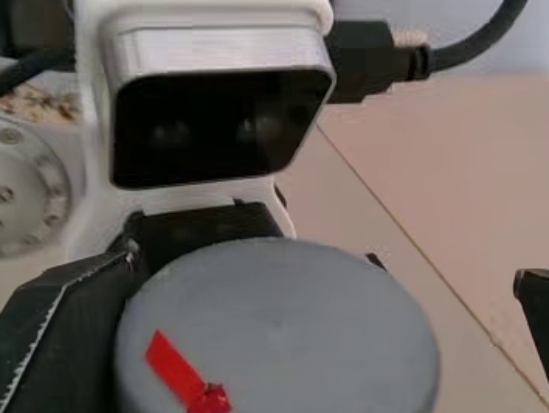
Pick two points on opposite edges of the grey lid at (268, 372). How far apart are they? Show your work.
Actual size ≈ 4.4 cm
Endpoints: (117, 372), (438, 372)
Size in the image = 438 - 117 = 321 px
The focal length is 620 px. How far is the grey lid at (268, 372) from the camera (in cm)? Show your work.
Distance = focal length * actual size / size in the image = 620 * 4.4 / 321 = 8.5 cm
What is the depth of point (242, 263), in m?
0.105
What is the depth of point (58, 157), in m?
0.193
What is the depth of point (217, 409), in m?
0.076
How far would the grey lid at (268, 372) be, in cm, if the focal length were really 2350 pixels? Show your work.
Distance = focal length * actual size / size in the image = 2350 * 4.4 / 321 = 32.2 cm
